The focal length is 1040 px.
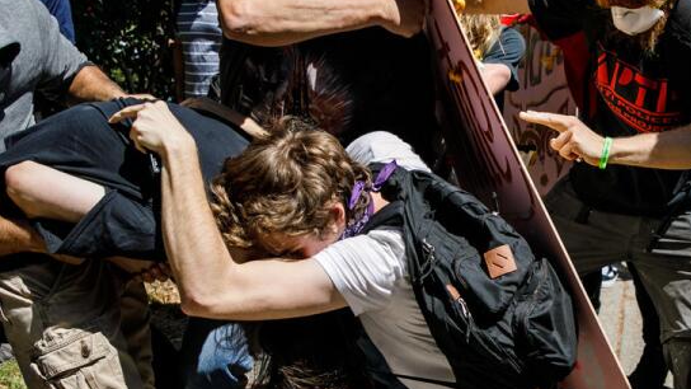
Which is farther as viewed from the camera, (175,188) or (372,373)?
(372,373)

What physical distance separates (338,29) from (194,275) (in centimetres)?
86

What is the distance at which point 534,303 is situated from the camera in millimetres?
2438

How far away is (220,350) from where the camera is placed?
317 centimetres

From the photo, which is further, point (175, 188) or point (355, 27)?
point (355, 27)

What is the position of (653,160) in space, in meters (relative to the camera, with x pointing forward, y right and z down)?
(2.54, 0.77, -0.09)

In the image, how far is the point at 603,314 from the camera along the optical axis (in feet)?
17.8

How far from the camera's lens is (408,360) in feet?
8.87

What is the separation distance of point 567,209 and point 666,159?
2.89 ft

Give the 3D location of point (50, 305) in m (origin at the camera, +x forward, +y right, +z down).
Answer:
(2.62, -0.71, 0.27)

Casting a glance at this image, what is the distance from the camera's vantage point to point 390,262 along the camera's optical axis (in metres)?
2.47

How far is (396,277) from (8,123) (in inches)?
48.1

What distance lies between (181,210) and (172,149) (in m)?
0.15

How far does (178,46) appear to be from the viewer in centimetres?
603

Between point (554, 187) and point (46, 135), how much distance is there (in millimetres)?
1696

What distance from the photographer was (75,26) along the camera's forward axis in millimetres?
6315

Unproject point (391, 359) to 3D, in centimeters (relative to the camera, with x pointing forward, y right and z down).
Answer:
(275, 12, 44)

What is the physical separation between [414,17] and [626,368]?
98.7 inches

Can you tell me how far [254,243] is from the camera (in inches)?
102

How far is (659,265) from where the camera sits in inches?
123

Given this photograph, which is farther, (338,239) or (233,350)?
(233,350)
